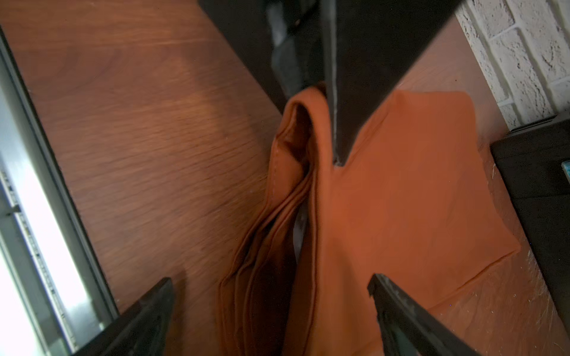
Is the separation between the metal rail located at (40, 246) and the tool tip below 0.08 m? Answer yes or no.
no
